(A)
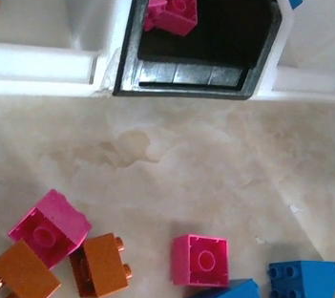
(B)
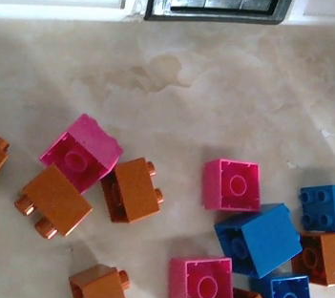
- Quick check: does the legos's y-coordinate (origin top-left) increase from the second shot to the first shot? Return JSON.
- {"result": "yes"}
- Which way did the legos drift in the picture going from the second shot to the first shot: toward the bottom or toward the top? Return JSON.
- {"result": "toward the bottom"}
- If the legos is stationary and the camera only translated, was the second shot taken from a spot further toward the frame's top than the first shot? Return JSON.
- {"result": "no"}
